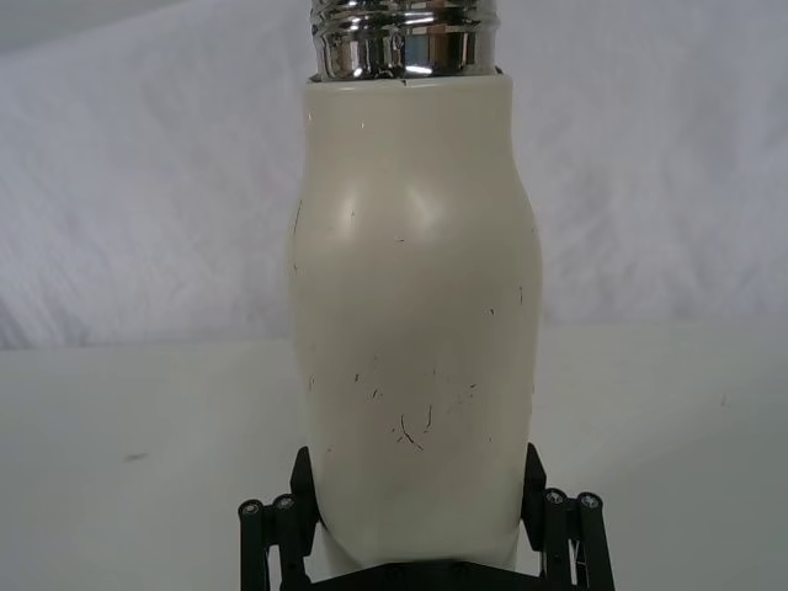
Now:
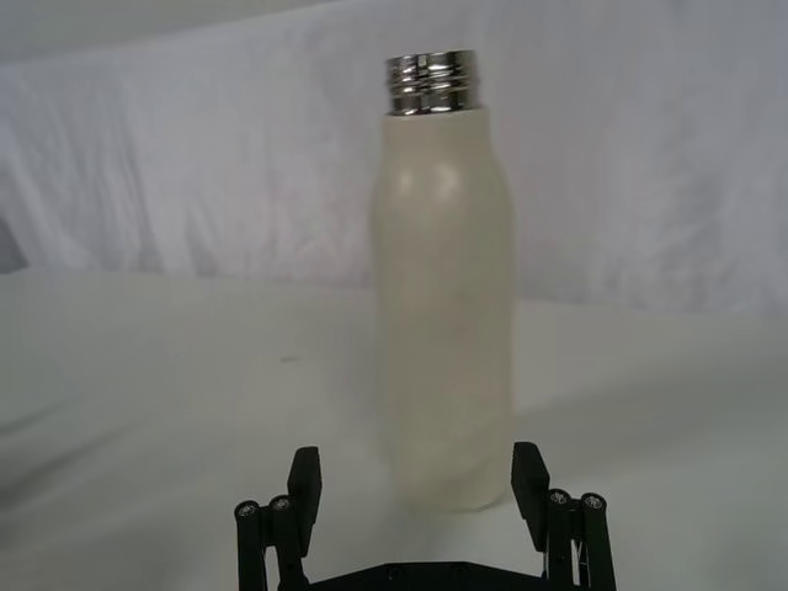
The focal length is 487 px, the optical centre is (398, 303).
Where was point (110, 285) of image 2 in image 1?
out of view
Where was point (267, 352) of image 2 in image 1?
[124, 443]
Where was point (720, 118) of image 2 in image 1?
[596, 104]
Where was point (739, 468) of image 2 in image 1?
[654, 539]
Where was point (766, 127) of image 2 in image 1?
[644, 108]
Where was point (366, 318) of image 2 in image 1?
[245, 377]
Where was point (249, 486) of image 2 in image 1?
out of view
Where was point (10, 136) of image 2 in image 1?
out of view
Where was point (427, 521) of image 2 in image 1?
out of view
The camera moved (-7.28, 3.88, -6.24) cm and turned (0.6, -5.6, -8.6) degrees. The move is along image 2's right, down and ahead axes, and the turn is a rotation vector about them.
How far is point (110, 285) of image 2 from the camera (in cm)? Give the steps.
Match in image 1: out of view, so can't triangulate
Depth by eye ≈ 73.0 cm
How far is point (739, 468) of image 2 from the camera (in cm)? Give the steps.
Match in image 1: (654, 539)
Lens distortion: small
With the camera's turn undone = (654, 539) rotated by (-0.6, 5.6, 8.6) degrees = (678, 600)
Shift in y = 600 − 468 = 132 px
Pixels from centre = 600 − 303 = 297 px
Depth = (focal length × move down − pixels from centre × move ahead) / shift = (487 × 3.88 − 297 × (-6.24)) / 132 = (1889.56 − (-1853.28)) / 132 = 3742.84 / 132 = 28.4 cm
